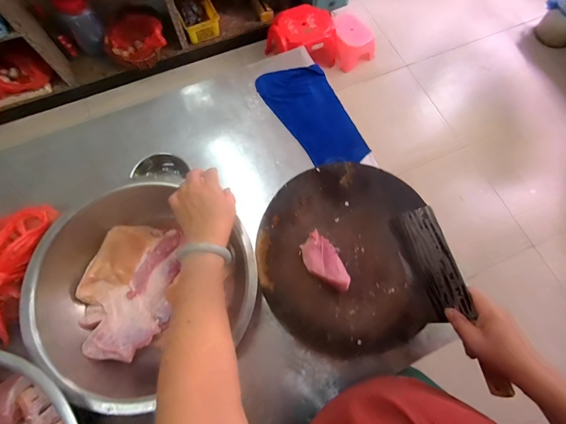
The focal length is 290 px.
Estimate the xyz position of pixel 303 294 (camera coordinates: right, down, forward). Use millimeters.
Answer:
(39, 159, 565)

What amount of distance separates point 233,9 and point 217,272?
2063 millimetres

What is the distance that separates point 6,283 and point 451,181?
213.3 centimetres

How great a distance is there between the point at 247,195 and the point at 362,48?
1.641 metres

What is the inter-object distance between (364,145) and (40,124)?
2.106 metres

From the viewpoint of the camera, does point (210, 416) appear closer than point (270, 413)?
Yes

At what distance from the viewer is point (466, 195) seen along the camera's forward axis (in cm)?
188.2

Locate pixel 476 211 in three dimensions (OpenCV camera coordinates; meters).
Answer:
(1.254, -0.001, 1.907)

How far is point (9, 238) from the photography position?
1.744 feet

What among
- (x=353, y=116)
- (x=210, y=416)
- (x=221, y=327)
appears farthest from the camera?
(x=353, y=116)

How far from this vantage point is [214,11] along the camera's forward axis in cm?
180.4

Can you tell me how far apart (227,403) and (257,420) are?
31.4cm

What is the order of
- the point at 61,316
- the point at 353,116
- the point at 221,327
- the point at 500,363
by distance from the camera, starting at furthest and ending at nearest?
the point at 353,116, the point at 61,316, the point at 500,363, the point at 221,327

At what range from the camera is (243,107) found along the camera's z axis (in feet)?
2.459

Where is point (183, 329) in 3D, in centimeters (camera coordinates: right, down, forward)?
(-10.4, 12.3, 30.8)

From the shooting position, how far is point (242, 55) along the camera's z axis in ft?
6.242

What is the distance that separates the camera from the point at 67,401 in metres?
0.431

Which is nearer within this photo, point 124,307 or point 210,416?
point 210,416

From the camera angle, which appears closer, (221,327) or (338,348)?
(221,327)

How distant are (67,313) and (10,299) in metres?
0.096

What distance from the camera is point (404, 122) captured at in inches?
77.04

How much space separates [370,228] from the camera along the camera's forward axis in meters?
0.609

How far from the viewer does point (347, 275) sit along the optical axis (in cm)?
56.7
